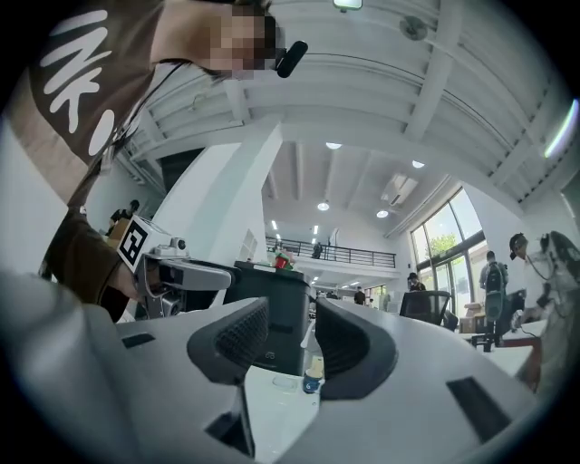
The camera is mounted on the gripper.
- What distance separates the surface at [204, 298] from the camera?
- Depth: 21.8 centimeters.
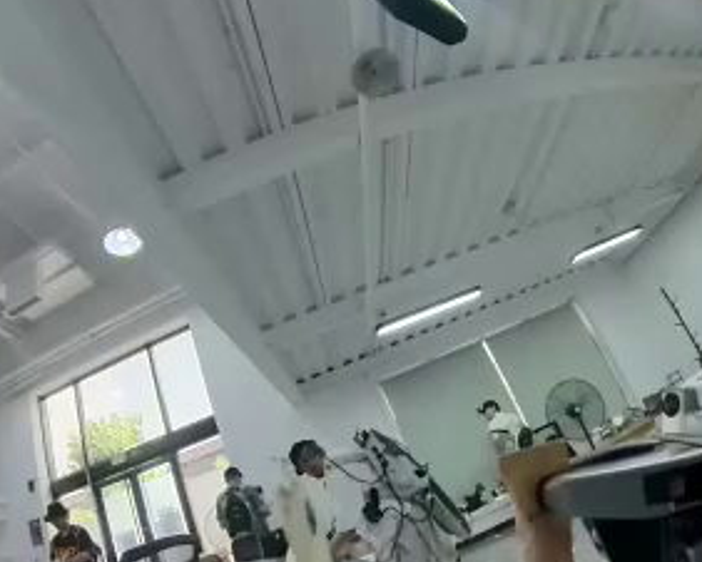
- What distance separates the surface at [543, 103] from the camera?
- Depth: 249.1 centimeters.
